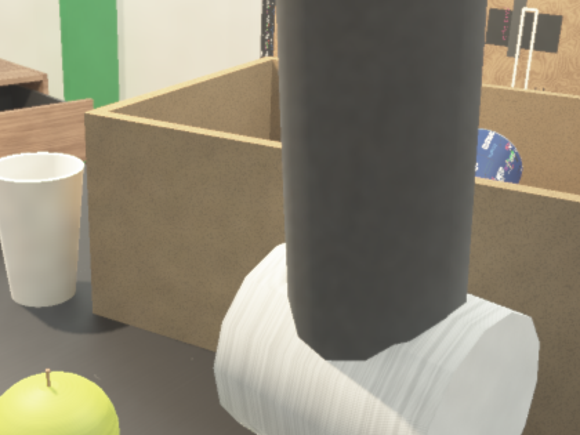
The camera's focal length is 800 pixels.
Q1. Point 310,370 or the cup at 39,224: which one is farther away from the camera?
A1. the cup at 39,224

Q2. Which one is farther, camera-wise: point 153,258 or point 268,347?
A2. point 153,258

Q3. At what distance from the camera does point 156,165 appear? Roughly is fine. Don't use digits.
A3. fifty-eight centimetres

Q4. What's the distance from my viewpoint to point 22,225? Roughly is fine. Don't use digits.
A4. sixty-three centimetres

Q5. Guess how far point 111,174 is from the lens. Roughly is fine. Don't use digits.
A5. sixty centimetres

Q6. how far is the cup at 39,224 from point 111,174 in real life
Roughly is fine. Don't use digits.
A6. eight centimetres

Q7. how far away is point 310,370 from point 177,303
Roughly is fine. Don't use digits.
A7. twenty-seven centimetres

